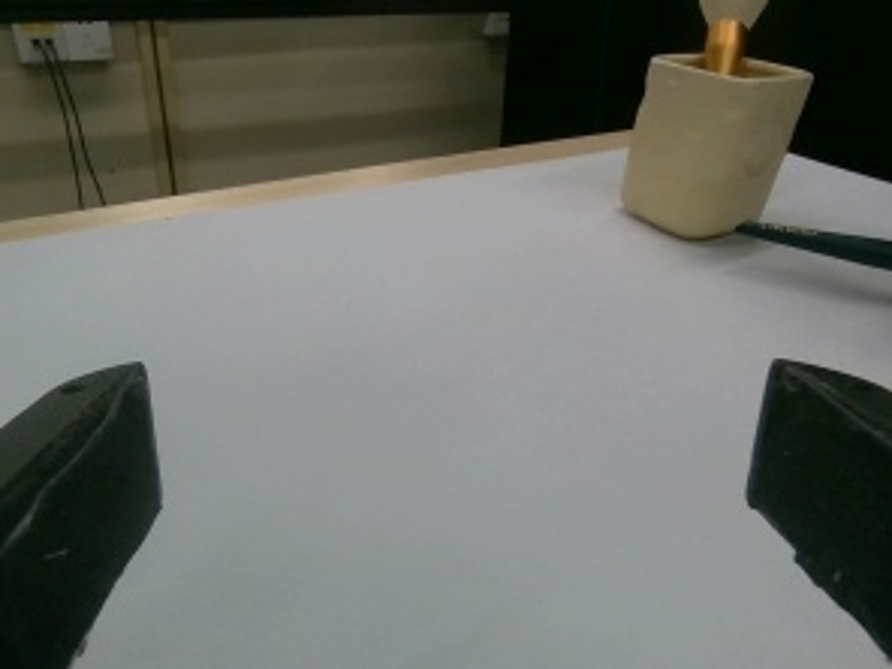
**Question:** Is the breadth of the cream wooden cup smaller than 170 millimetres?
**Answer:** yep

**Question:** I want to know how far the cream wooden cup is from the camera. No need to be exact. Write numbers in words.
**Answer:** four hundred ten millimetres

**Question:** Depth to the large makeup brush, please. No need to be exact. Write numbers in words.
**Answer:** four hundred forty-three millimetres

